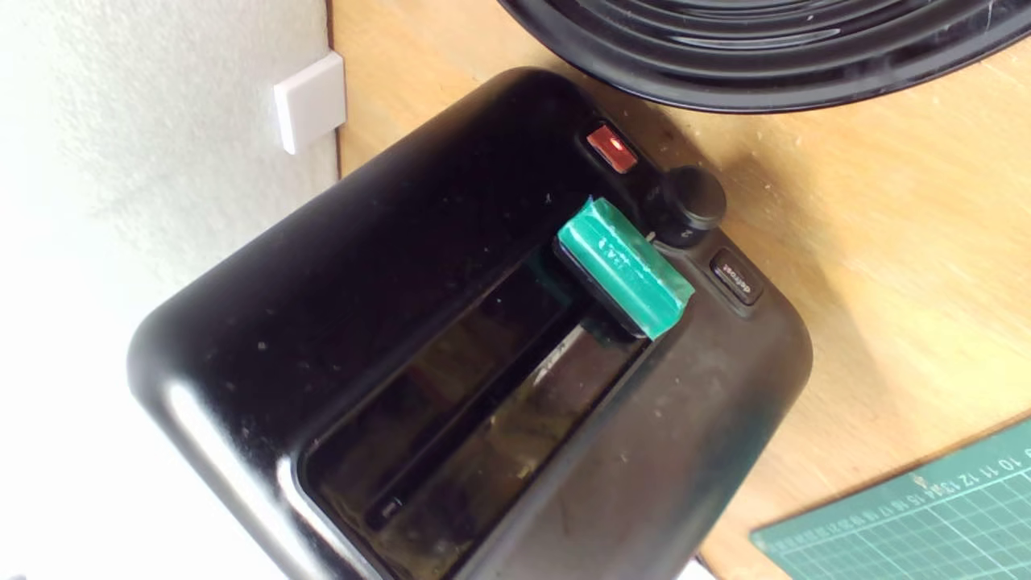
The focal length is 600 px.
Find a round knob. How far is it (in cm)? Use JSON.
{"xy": [689, 202], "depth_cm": 24.3}
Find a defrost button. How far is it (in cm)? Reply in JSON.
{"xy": [735, 277], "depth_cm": 25.7}
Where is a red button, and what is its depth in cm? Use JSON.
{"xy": [612, 147], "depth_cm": 26.1}
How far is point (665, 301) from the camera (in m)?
0.215
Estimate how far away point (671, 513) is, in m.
0.218
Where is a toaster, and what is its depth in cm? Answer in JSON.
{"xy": [403, 242], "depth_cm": 21.6}
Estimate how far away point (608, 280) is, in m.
0.222
